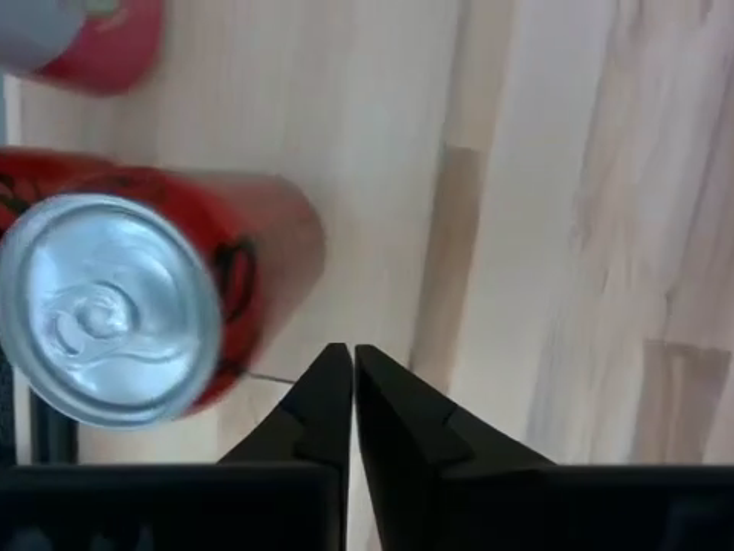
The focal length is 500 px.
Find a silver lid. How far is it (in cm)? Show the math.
Position in the image: (107, 306)
Opposite edges: (107, 196), (107, 427)
Size in pixels = 427 - 196 = 231 px
True size ≈ 5.4 cm
Distance = focal length · true size / size in pixels = 500 · 5.4 / 231 = 11.7 cm
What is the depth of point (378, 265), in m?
0.216
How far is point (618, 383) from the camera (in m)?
0.249
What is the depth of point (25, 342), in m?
0.114
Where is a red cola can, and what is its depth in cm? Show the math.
Position in the image: (158, 267)
Opposite edges: (158, 170), (158, 421)
Size in pixels = 421 - 170 = 251 px
True size ≈ 5.8 cm
Distance = focal length · true size / size in pixels = 500 · 5.8 / 251 = 11.6 cm
